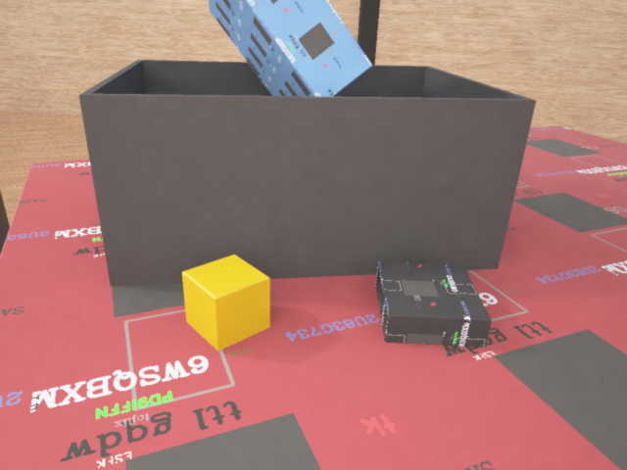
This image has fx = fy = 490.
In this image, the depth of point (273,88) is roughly 578 mm.
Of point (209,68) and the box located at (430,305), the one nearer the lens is the box located at (430,305).
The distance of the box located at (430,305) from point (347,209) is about 118 mm.
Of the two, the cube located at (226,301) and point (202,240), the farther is point (202,240).
